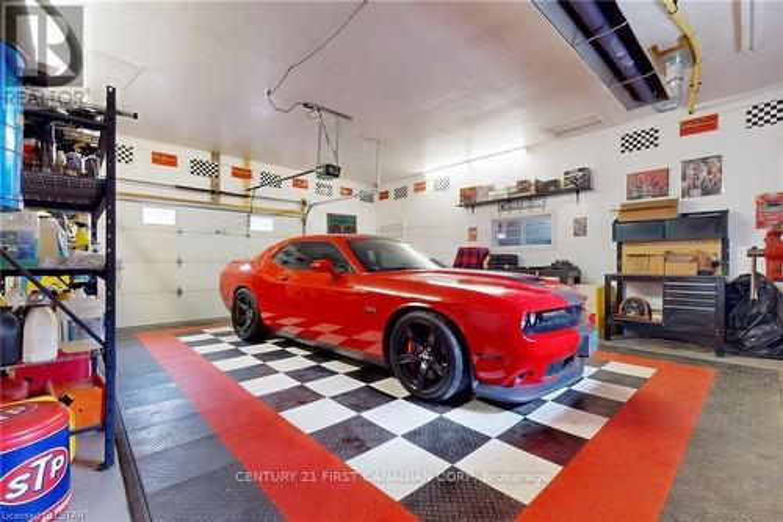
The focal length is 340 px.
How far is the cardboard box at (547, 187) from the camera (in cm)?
505.9
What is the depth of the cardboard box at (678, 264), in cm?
380.6
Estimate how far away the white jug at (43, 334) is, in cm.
133.1
